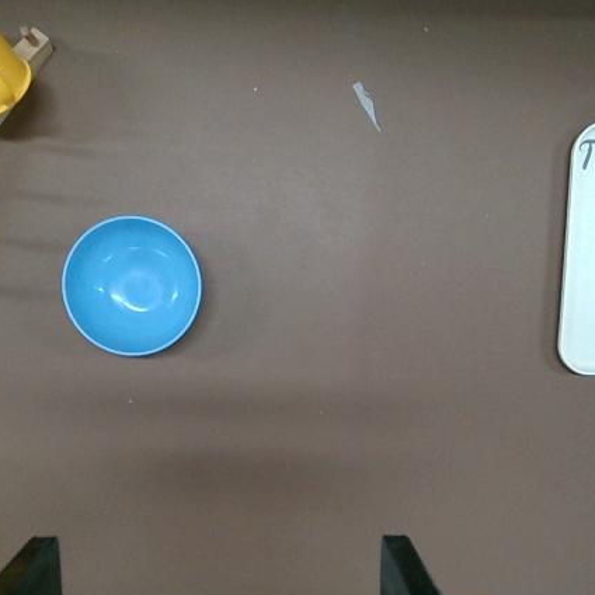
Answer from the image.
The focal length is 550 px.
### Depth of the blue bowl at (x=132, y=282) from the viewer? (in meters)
0.562 meters from the camera.

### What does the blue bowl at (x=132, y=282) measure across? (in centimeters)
That'd be about 13.8 centimeters.

